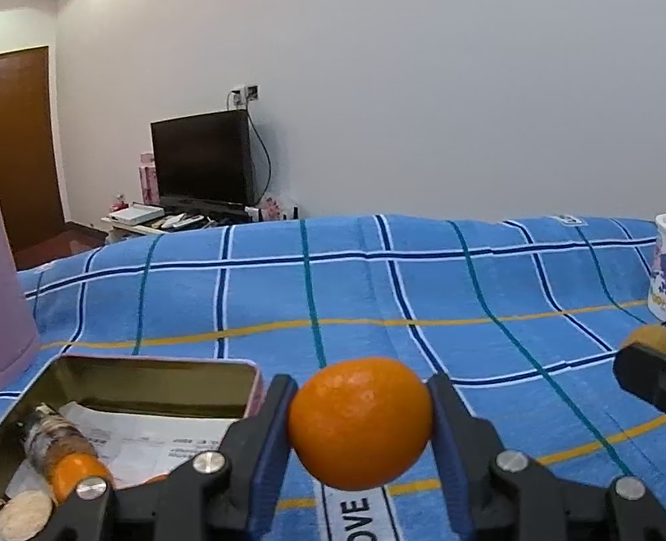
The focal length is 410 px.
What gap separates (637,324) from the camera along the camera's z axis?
0.994 feet

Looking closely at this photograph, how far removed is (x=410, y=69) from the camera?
4.242 feet

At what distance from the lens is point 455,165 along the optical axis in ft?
4.35

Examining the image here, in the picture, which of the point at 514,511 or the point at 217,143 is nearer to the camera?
the point at 514,511

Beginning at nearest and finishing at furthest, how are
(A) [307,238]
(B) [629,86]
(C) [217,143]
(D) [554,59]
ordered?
1. (A) [307,238]
2. (B) [629,86]
3. (D) [554,59]
4. (C) [217,143]

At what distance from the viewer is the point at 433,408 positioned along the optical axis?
103 mm

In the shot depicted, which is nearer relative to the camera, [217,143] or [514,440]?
[514,440]

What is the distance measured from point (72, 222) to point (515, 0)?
14.013 ft

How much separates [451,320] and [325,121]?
1.40m

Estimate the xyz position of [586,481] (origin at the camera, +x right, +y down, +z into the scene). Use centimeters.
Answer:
(13.6, 11.4, 16.5)

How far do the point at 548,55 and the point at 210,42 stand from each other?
1598 mm

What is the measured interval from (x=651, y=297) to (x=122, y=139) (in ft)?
10.01

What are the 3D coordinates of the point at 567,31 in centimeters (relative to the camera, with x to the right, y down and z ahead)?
(71.1, -75.7, 93.8)

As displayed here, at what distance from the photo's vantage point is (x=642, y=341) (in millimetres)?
116

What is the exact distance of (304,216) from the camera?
1.78 meters

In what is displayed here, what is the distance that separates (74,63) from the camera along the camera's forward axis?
2.77 m

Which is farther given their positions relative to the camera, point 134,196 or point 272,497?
point 134,196

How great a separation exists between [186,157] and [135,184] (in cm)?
93.1

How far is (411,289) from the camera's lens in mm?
359

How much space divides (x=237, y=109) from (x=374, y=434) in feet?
6.34

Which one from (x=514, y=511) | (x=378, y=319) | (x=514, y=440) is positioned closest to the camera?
(x=514, y=511)

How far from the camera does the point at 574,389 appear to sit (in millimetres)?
236

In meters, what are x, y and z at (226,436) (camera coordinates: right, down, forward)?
(-0.026, 0.040, 0.089)
